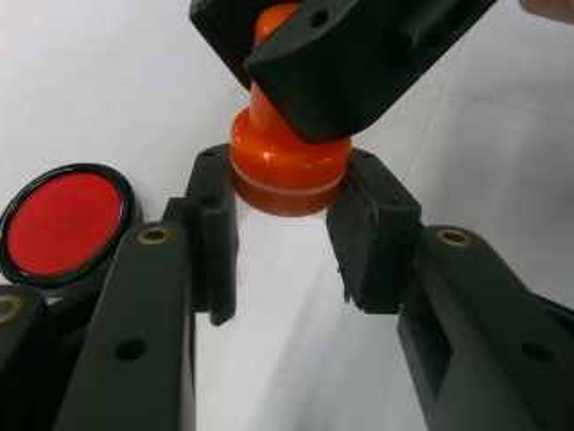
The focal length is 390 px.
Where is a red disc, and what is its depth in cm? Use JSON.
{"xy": [65, 219], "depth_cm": 18.4}
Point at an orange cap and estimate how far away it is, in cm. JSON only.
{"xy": [289, 171], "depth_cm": 8.1}
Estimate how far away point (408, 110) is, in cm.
21.1
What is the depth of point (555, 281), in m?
0.154
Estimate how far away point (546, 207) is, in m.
0.172
